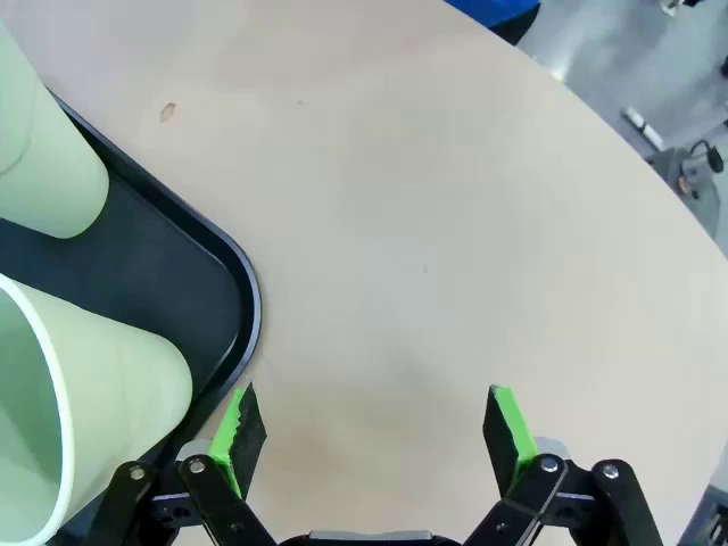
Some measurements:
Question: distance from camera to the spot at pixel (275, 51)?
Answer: In camera coordinates, the spot at pixel (275, 51) has a depth of 27.5 centimeters.

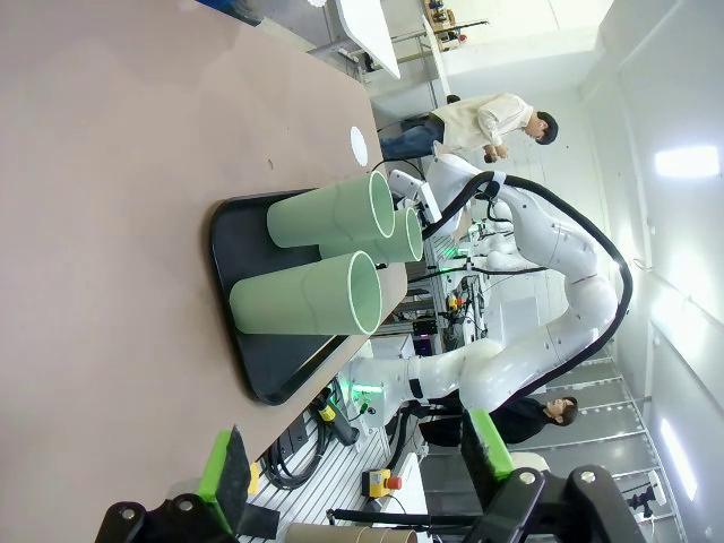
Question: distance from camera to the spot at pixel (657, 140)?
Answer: In camera coordinates, the spot at pixel (657, 140) has a depth of 283.3 centimeters.

